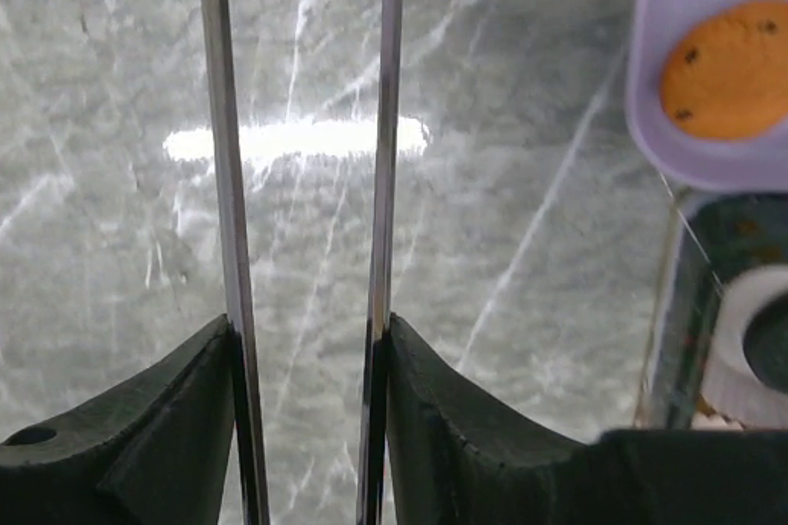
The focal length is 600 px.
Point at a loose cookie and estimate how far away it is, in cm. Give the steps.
Pixel: (733, 89)
Edge pixels: (733, 6), (733, 139)
Size in pixels = 139 - 6 = 133 px
Actual size ≈ 4.0 cm
Depth = focal length · actual size / size in pixels = 600 · 4.0 / 133 = 18.0 cm
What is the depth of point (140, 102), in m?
0.249
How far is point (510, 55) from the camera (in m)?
0.201
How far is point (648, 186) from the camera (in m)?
0.212
